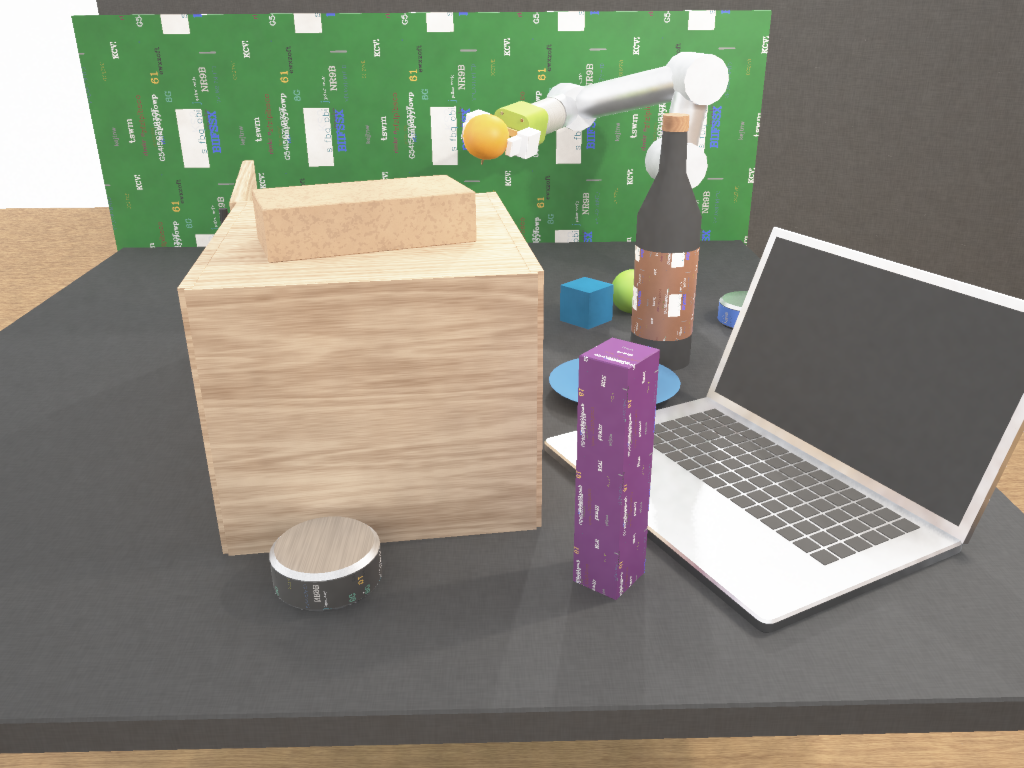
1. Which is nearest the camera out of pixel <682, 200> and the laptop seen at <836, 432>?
the laptop seen at <836, 432>
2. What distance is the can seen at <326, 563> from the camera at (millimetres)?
649 millimetres
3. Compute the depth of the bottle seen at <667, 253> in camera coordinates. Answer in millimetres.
1006 millimetres
